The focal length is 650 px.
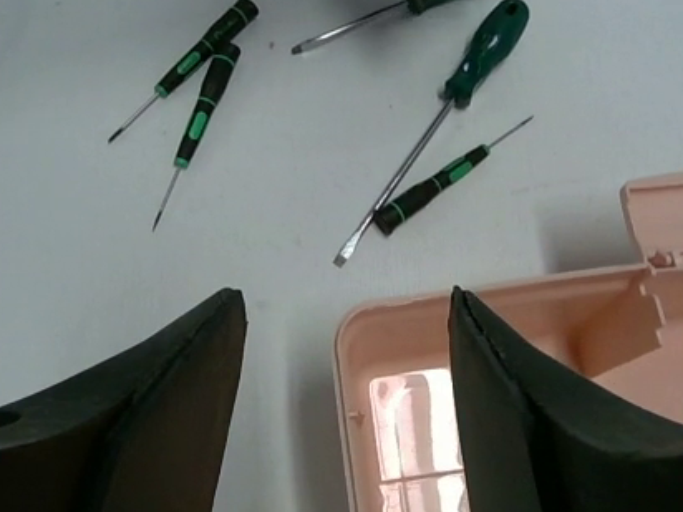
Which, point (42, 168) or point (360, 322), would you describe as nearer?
point (360, 322)

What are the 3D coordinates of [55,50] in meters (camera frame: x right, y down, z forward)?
(-0.210, -0.152, 0.481)

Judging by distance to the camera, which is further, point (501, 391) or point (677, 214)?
point (677, 214)

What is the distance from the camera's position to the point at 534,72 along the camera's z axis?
48.9 cm

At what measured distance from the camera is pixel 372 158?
0.460 metres

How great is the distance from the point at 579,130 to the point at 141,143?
0.318 meters

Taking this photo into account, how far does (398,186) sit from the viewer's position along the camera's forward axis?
1.487 ft

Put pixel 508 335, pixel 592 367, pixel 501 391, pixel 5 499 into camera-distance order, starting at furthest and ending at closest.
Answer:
pixel 592 367 > pixel 508 335 > pixel 501 391 > pixel 5 499

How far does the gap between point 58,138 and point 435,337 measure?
294 millimetres

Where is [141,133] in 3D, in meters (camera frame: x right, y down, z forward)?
(-0.140, -0.086, 0.460)

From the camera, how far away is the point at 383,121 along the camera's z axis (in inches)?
18.49

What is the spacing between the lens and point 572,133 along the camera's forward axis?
47.2 cm

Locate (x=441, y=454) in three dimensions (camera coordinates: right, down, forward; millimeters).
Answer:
(61, 120, 393)

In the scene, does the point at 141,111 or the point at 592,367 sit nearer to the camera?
the point at 592,367

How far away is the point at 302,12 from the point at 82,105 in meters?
0.178

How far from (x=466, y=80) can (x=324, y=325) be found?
0.203m

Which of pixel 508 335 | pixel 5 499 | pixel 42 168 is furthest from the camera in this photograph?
pixel 42 168

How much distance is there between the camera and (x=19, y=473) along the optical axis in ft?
0.190

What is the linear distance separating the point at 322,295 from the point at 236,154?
0.119m

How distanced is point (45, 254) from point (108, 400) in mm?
380

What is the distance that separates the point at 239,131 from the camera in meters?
0.463

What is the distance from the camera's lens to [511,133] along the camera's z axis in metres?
0.470

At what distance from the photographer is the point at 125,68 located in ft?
1.565
